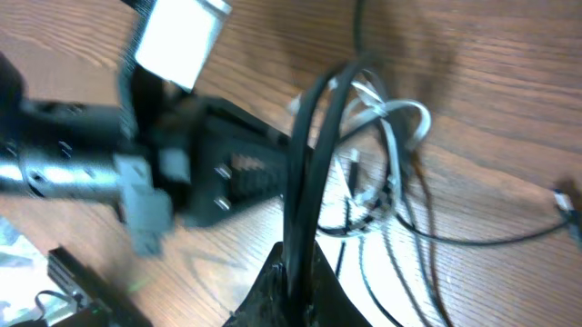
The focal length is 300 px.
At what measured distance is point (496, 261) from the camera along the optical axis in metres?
0.232

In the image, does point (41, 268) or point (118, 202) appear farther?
point (41, 268)

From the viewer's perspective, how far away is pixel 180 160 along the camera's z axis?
0.140 metres

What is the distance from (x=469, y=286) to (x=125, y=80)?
0.287 m

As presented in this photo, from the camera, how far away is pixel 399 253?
26.8 cm

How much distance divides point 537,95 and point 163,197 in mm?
256

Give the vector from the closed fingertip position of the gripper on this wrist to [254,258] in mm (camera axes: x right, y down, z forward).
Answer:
(-41, 81, 259)

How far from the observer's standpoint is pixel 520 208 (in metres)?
0.221

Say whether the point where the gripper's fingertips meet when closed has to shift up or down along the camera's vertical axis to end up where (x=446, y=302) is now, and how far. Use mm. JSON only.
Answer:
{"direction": "down", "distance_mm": 86}

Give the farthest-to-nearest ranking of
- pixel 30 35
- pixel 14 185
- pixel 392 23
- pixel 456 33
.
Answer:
pixel 30 35
pixel 392 23
pixel 456 33
pixel 14 185

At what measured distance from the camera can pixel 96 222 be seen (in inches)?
20.66

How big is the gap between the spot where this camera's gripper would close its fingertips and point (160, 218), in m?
0.080

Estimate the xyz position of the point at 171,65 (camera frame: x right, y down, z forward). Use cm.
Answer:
(-5.3, -4.3, 13.3)

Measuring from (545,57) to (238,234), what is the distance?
0.330 meters

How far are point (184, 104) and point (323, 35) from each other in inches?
6.64

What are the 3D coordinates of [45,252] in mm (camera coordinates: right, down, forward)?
(-539, 202, 647)

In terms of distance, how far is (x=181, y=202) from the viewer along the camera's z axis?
16.2 centimetres

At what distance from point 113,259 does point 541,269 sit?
58.3cm

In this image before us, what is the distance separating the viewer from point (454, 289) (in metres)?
0.249

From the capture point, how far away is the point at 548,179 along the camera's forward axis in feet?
0.691

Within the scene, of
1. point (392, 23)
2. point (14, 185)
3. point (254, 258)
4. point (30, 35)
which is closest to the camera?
point (14, 185)

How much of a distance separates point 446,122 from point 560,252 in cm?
12.3

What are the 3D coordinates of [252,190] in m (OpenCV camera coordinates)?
(-0.022, 0.017, 0.180)

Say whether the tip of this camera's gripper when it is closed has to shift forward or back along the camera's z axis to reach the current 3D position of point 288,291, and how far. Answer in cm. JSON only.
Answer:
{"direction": "back", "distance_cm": 2.2}

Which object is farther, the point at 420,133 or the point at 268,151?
the point at 420,133

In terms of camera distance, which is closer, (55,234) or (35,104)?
(35,104)

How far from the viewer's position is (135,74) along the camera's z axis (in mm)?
135
